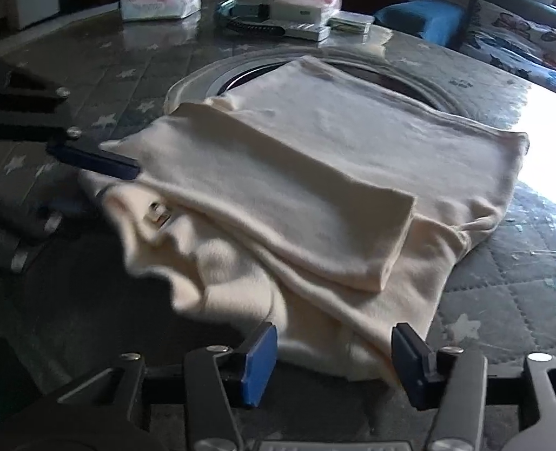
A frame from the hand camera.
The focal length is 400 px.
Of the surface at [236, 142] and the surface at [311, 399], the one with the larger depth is the surface at [236, 142].
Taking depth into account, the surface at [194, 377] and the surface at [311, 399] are 104 mm apart.
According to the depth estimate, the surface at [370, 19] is 607 mm from the camera.
